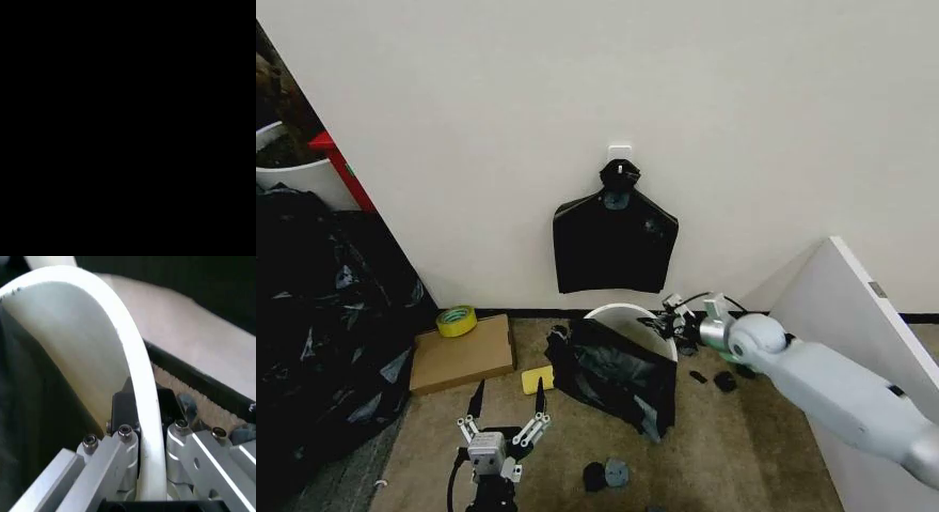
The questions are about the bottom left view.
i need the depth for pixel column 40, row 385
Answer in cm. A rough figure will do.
Approximately 16 cm.
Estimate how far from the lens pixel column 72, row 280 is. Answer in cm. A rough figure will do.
It's about 14 cm away.
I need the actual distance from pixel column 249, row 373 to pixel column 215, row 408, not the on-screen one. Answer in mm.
I'd say 114 mm.
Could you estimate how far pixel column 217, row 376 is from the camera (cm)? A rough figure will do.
34 cm or so.
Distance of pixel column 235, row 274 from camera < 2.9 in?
nope
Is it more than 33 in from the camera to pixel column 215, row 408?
nope
